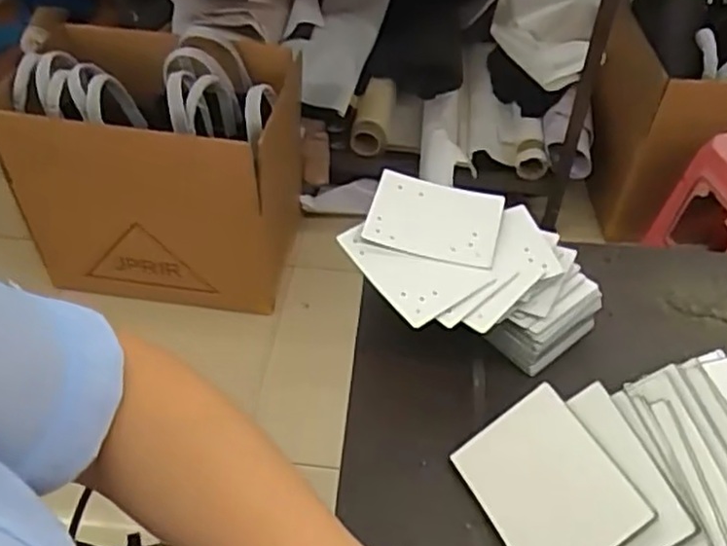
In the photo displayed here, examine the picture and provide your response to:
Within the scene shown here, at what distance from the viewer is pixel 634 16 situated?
198.4 centimetres

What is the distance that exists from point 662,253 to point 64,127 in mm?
1235

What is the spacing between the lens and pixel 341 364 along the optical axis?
1846mm

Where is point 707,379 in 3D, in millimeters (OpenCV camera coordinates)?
(231, 71, 475)

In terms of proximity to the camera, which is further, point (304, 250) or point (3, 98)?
point (304, 250)

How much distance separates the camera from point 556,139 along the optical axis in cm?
187.5

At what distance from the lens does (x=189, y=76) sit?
61.82 inches

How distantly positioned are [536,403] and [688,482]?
0.329ft

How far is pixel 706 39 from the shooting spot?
1.71 meters

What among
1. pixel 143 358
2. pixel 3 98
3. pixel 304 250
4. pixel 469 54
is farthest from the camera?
pixel 469 54

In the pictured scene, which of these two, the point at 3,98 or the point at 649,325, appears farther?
the point at 3,98

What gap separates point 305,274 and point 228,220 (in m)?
0.34

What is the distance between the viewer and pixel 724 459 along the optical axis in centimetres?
43.2

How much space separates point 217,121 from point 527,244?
119.1 cm

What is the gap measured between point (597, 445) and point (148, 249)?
4.599 feet

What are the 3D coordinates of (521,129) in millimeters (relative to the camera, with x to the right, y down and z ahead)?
(428, -389, 1921)

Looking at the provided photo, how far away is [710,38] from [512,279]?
5.008 ft

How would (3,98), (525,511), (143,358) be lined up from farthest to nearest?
(3,98)
(525,511)
(143,358)

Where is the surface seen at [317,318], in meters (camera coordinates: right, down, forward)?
(-0.115, 0.115, 1.809)

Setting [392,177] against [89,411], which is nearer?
[89,411]

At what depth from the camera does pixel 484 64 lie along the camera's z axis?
2061 millimetres

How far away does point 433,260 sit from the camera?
1.751ft

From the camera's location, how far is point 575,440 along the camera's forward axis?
17.71 inches
